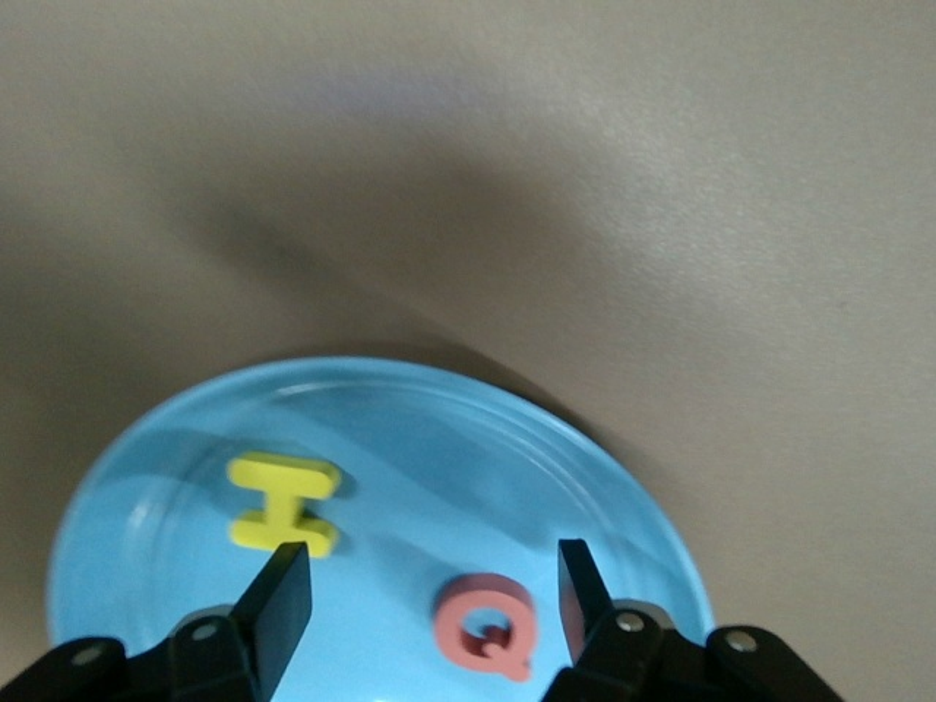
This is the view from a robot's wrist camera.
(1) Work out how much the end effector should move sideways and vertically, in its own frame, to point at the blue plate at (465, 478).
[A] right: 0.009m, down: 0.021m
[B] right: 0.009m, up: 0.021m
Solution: [B] right: 0.009m, up: 0.021m
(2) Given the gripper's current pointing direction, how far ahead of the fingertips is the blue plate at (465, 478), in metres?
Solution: 0.009m
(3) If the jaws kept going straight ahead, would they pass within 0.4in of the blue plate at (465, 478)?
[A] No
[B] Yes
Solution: [A] No
